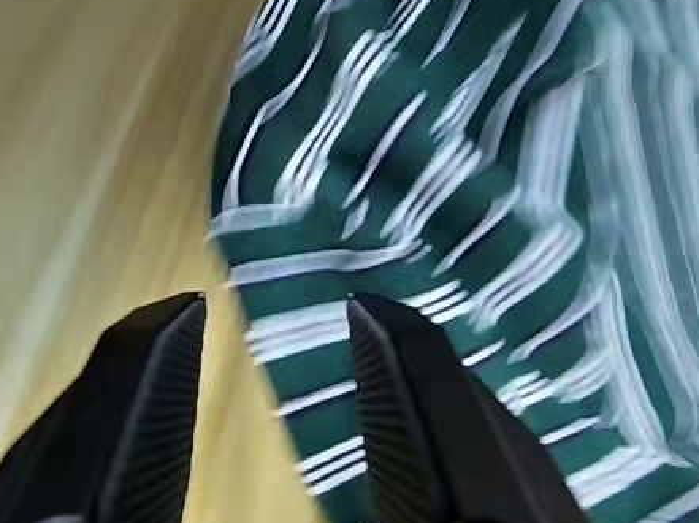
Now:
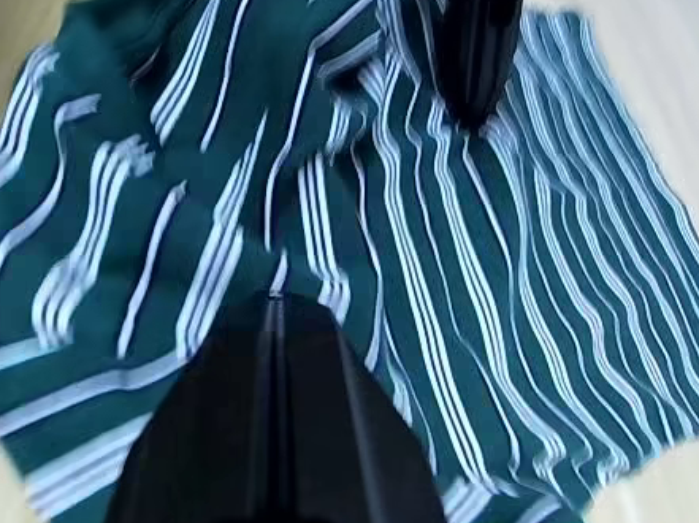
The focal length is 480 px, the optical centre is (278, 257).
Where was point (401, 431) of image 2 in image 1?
on the gripper
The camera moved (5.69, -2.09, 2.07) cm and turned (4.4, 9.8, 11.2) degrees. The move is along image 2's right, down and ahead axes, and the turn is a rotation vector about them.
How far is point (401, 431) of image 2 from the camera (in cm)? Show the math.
Same point in image 1: it moves with the camera, so can't triangulate
Depth: about 6.4 cm
